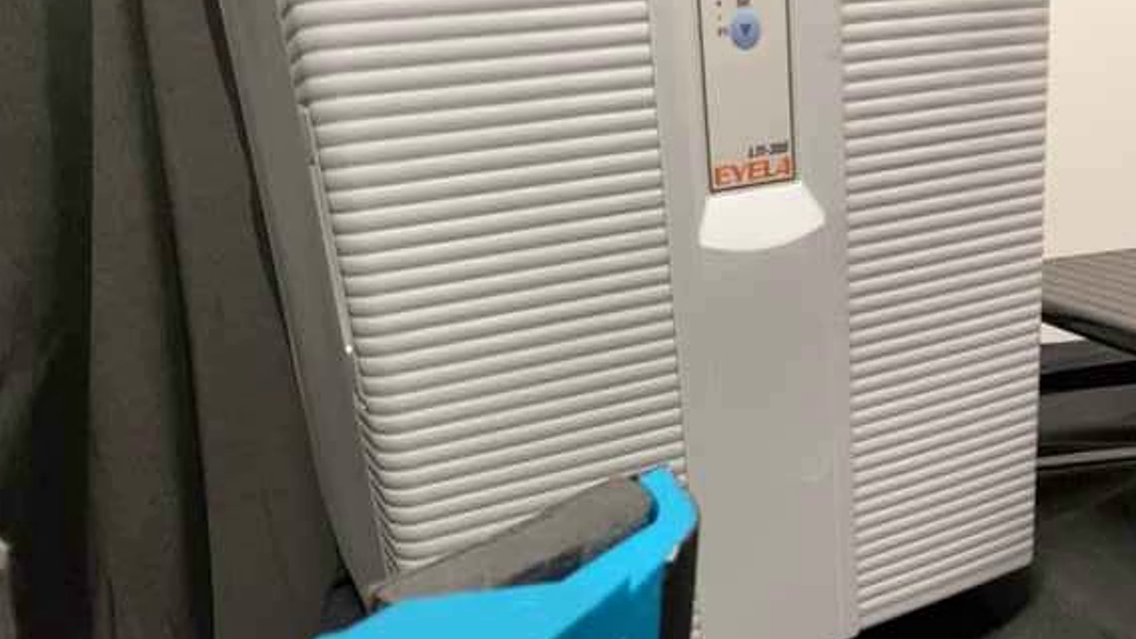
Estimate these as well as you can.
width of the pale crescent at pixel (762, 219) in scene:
2.2 centimeters
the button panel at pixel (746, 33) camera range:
31.2 centimeters
